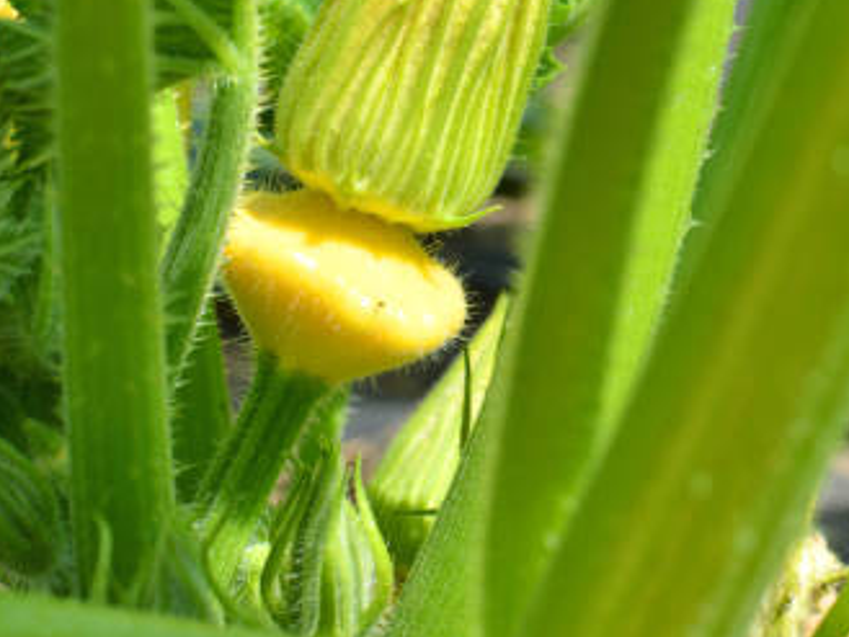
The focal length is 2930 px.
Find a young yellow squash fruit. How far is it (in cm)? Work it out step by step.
Pixel: (336, 287)
Edge pixels: (225, 243), (452, 336)
Size in pixels = sqrt((452 - 225)^2 + (336 - 243)^2) = 245 px
Real size: about 3.4 cm
Depth = focal length * real size / size in pixels = 2930 * 3.4 / 245 = 40.7 cm
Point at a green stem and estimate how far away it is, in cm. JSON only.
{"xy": [101, 81], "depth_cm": 31.9}
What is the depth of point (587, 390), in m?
0.305
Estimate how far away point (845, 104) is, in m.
0.275
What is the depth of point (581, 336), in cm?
30.1
